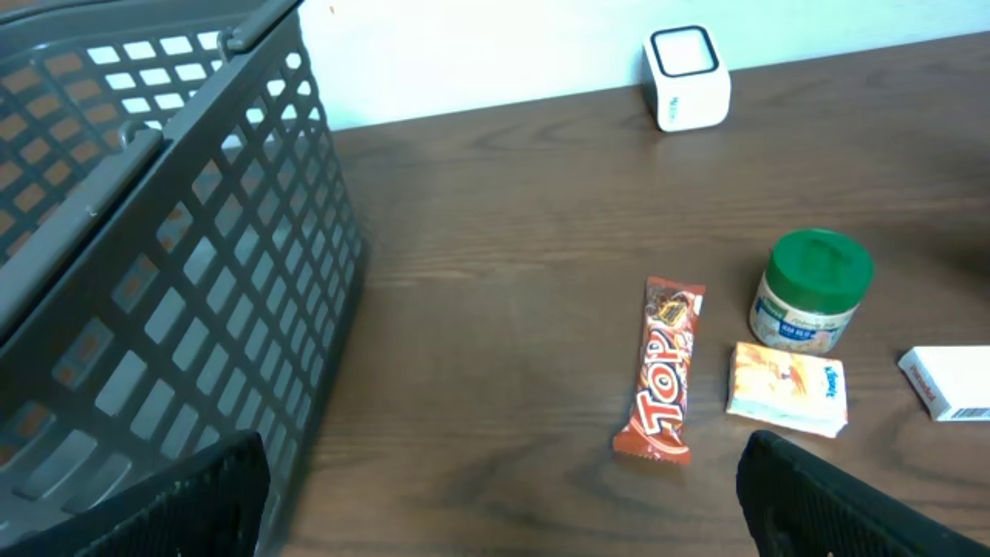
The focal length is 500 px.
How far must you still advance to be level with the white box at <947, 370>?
22.9 cm
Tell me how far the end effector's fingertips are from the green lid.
35.4 cm
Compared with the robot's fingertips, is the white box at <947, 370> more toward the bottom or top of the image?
top
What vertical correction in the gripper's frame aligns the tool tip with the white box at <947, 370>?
14.9 cm down
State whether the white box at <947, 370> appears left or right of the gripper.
right
